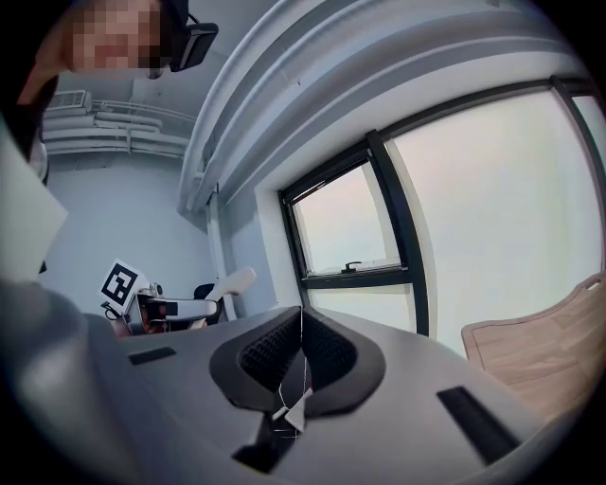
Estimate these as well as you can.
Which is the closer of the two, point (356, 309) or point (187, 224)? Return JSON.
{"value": "point (356, 309)"}

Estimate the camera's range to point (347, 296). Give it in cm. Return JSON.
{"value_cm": 104}

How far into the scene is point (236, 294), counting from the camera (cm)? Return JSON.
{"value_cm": 23}

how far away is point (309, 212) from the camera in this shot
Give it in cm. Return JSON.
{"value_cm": 124}

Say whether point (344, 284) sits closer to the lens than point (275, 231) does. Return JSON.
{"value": true}

